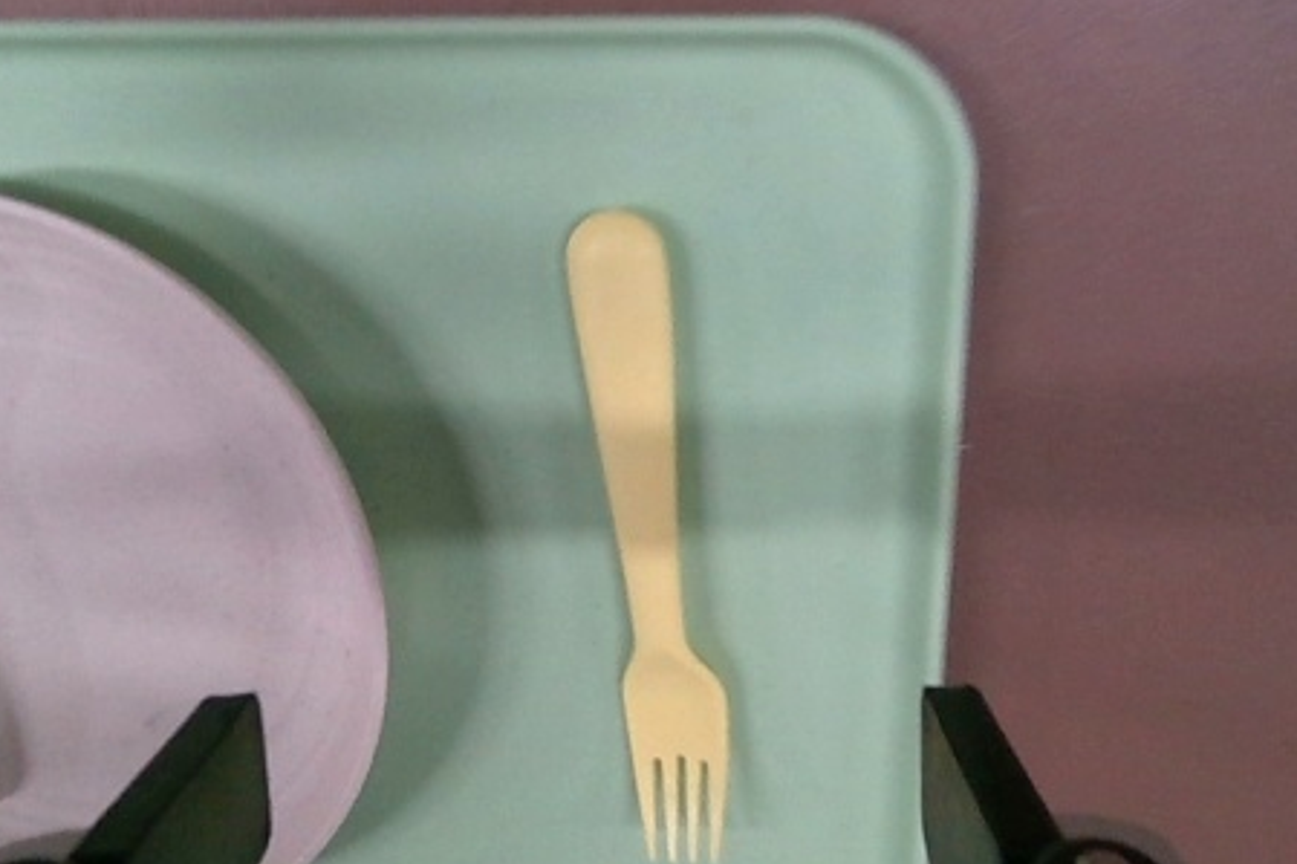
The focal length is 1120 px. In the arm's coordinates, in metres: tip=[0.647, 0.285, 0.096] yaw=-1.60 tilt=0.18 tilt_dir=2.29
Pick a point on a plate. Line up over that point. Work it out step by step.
Plate: at (114, 559)
Spot straight below the gripper: (673, 460)
Gap right in the picture ≈ -0.142 m
Gap up in the picture ≈ -0.032 m
Picture right, in the arm's axes = (cos(yaw), sin(yaw)) = (cos(-1.60), sin(-1.60)) = (-0.029, -1.000)
Picture up, in the arm's axes = (-sin(yaw), cos(yaw)) = (1.000, -0.029)
Move = gap right * picture right + gap up * picture up = -0.142 * (-0.029, -1.000) + (-0.032) * (1.000, -0.029) = (-0.028, 0.143) m
Target = tip + move = (0.647, 0.285) + (-0.028, 0.143) = (0.619, 0.428) m
Length of the move = sqrt((-0.028)^2 + 0.143^2) = 0.146 m
Lined up already (within 0.02 m)? 0.146 >= 0.02, so no
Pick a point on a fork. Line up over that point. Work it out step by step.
Fork: at (639, 498)
Spot straight below the gripper: (673, 460)
Gap right in the picture ≈ -0.008 m
Gap up in the picture ≈ -0.010 m
Picture right, in the arm's axes = (cos(yaw), sin(yaw)) = (cos(-1.60), sin(-1.60)) = (-0.029, -1.000)
Picture up, in the arm's axes = (-sin(yaw), cos(yaw)) = (1.000, -0.029)
Move = gap right * picture right + gap up * picture up = -0.008 * (-0.029, -1.000) + (-0.010) * (1.000, -0.029) = (-0.010, 0.008) m
Target = tip + move = (0.647, 0.285) + (-0.010, 0.008) = (0.637, 0.293) m
Length of the move = sqrt((-0.010)^2 + 0.008^2) = 0.013 m
Lined up already (within 0.02 m)? 0.013 < 0.02, so yes
